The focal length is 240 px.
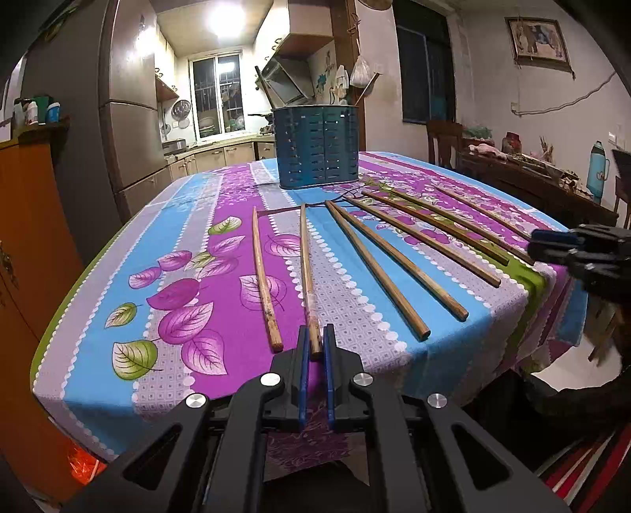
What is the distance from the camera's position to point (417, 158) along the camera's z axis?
1.76 m

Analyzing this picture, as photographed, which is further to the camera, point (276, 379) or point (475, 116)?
point (475, 116)

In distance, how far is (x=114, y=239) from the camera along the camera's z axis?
294 millimetres

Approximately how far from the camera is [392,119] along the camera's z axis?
4.945 ft

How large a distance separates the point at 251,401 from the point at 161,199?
1.844ft

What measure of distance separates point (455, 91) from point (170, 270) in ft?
9.01

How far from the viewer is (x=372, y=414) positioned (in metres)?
0.06

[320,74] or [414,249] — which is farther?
[320,74]

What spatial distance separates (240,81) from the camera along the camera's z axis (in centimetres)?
265.8

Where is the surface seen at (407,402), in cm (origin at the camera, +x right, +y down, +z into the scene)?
(3.1, 4.5, 6.8)

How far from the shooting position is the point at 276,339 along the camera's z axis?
128 mm

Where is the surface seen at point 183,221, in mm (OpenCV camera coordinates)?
(-190, -69, 312)

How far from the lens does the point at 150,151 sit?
848 mm

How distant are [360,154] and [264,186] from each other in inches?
18.75

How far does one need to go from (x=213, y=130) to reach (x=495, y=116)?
352.8 centimetres

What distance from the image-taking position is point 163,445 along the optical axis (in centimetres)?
4.5

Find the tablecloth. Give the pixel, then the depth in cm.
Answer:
(189, 245), 24.5 cm

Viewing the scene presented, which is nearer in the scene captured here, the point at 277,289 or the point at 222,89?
the point at 277,289
